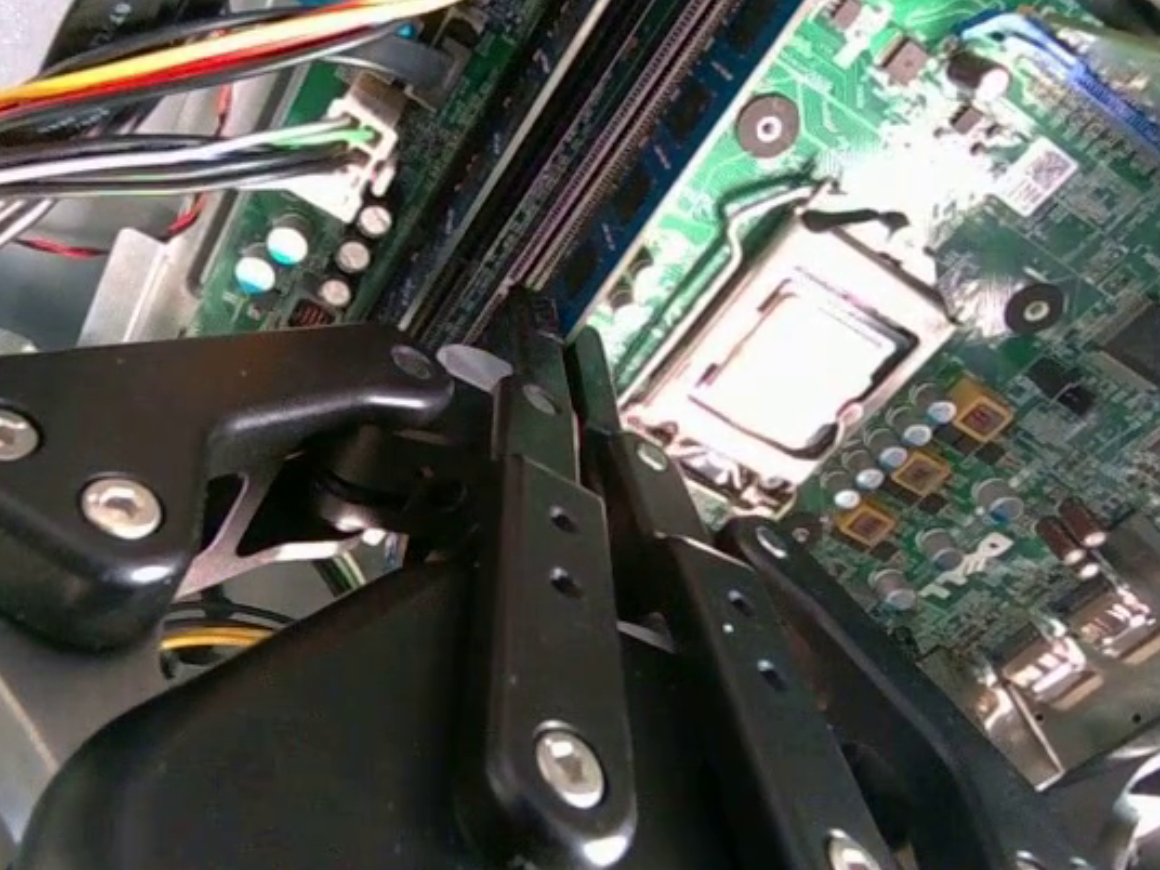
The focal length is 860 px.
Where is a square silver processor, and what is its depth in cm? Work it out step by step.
Position in the image: (823, 325)
Opposite edges: (707, 460), (886, 260)
Span in the image = sqrt((886 - 707)**2 + (460 - 260)**2) = 268 px
Physical span ~ 5.8 cm
Distance from the camera = focal length * physical span / span in the image = 860 * 5.8 / 268 = 18.6 cm
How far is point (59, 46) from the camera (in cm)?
11.1
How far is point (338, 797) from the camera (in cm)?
6.4
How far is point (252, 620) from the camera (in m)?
0.21
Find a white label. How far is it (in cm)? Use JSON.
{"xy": [1046, 167], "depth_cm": 16.5}
